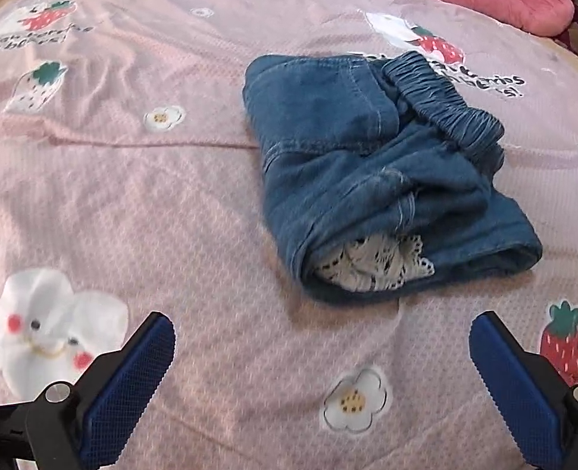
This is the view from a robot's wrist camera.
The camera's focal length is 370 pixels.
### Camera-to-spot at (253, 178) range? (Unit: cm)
23.1 cm

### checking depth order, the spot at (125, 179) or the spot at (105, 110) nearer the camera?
The spot at (125, 179)

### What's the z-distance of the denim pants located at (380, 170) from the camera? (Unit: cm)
15.9 cm

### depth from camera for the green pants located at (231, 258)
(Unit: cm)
No green pants in view

